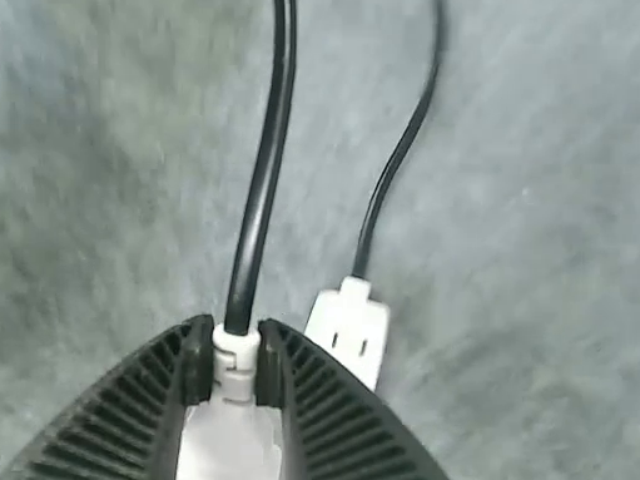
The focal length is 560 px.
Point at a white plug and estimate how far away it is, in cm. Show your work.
Position in the image: (346, 325)
Endpoints: (319, 294), (383, 348)
Apparent size = √((383 − 319)² + (348 − 294)²) = 84 px
Actual size ≈ 3.4 cm
Depth = focal length × actual size ÷ apparent size = 560 × 3.4 ÷ 84 = 22.7 cm
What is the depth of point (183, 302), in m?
0.237
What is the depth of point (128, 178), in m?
0.236
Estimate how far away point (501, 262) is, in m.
0.248
